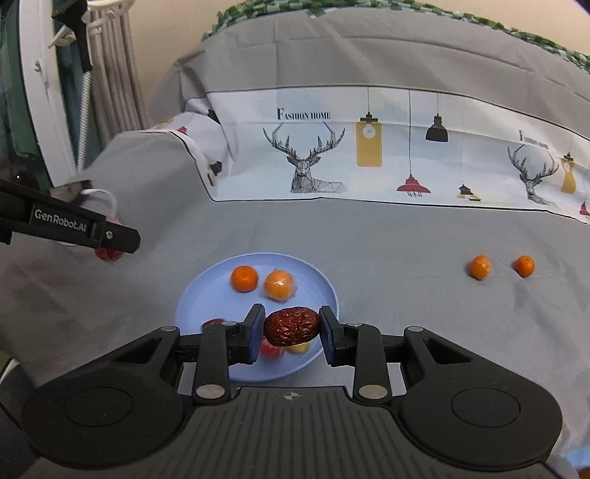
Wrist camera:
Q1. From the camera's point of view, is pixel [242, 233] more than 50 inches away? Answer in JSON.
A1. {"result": false}

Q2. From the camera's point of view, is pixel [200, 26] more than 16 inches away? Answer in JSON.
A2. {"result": true}

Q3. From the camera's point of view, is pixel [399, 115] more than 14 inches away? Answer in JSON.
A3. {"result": true}

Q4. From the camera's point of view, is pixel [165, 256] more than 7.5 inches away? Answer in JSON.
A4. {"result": true}

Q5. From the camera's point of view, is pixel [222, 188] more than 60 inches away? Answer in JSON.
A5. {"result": false}

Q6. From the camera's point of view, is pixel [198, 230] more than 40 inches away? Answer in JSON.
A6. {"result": false}

